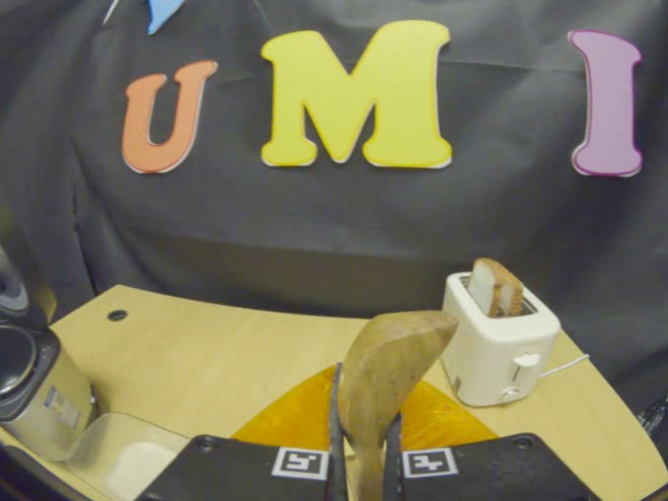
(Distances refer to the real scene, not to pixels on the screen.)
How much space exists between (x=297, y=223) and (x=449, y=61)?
43.7 cm

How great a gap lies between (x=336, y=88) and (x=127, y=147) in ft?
1.961

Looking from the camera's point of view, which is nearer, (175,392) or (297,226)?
(175,392)

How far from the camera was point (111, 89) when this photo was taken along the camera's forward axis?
675 millimetres

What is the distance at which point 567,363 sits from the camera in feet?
1.428

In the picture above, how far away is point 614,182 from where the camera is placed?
0.402 metres

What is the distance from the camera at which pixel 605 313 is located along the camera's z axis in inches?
19.30

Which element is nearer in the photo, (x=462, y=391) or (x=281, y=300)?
(x=462, y=391)

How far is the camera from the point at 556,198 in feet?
1.488

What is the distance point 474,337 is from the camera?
37.4 cm

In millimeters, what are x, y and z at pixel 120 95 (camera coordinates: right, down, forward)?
(-619, -495, 671)

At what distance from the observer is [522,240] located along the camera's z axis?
19.83 inches

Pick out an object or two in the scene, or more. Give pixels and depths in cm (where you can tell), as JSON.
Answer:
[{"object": "shallow white tray", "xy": [125, 464]}, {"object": "wooden table", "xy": [204, 366], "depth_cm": 50.6}, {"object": "rice cooker", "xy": [16, 390]}, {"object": "wooden spoon", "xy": [382, 375], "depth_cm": 8.8}, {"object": "toaster", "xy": [501, 351], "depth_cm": 33.4}]

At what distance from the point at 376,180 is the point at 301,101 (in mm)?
225

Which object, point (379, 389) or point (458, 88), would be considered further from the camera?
point (458, 88)

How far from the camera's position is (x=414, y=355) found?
8.8 cm

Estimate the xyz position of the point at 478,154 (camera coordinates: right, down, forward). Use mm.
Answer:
(234, -181, 474)

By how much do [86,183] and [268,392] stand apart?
908 mm
